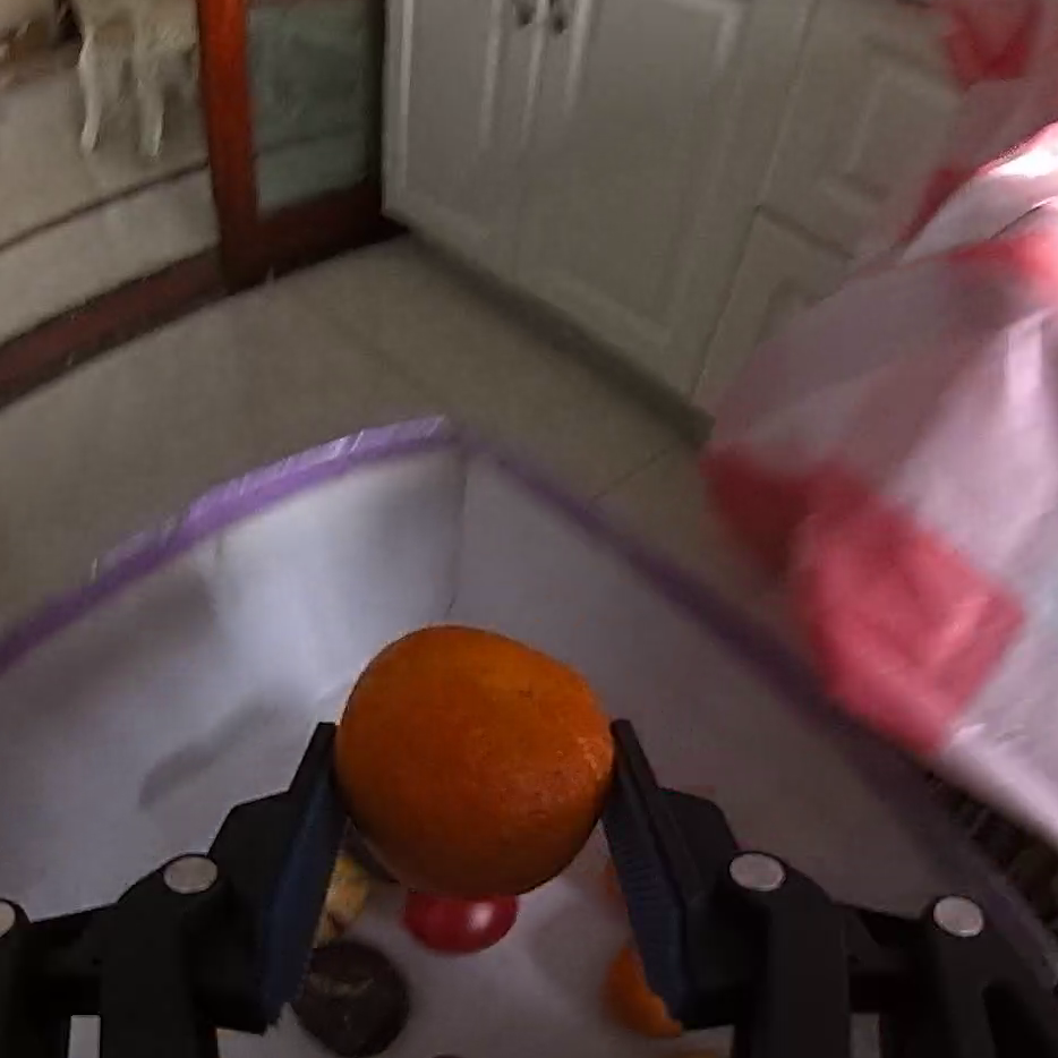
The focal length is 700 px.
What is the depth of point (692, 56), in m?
0.646
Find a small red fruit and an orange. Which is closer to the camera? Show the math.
Small red fruit: pixel (452, 926), depth ≈ 21.4 cm
Orange: pixel (470, 742), depth ≈ 9.9 cm
Comparison: 9.9 < 21.4
Closer to the camera: orange
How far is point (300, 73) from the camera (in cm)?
109.4
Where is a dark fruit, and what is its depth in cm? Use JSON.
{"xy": [351, 1003], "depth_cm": 20.3}
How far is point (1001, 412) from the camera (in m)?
0.098
